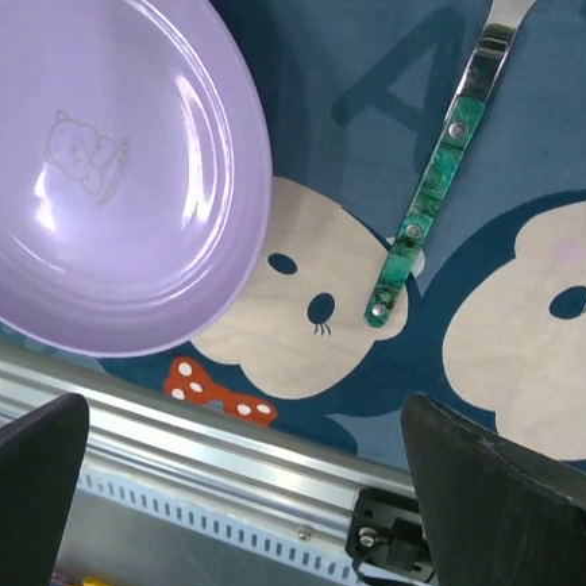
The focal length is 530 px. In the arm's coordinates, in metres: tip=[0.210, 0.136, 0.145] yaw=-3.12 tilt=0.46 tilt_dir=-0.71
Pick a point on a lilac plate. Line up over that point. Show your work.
Lilac plate: at (74, 161)
Where the gripper would land: (342, 231)
Error right in the image ≈ -0.140 m
Error up in the image ≈ 0.022 m
Image right, in the arm's axes = (cos(yaw), sin(yaw)) = (cos(-3.12), sin(-3.12)) = (-1.000, -0.022)
Image up, in the arm's axes = (-sin(yaw), cos(yaw)) = (0.022, -1.000)
Move = error right × image right + error up × image up = -0.140 × (-1.000, -0.022) + 0.022 × (0.022, -1.000) = (0.140, -0.019) m
New position = tip + move = (0.210, 0.136) + (0.140, -0.019) = (0.350, 0.117) m
Length of the move = √(0.140² + (-0.019)²) = 0.141 m
Lined up to begin with (within 0.02 m)? 0.141 ≥ 0.02, so no
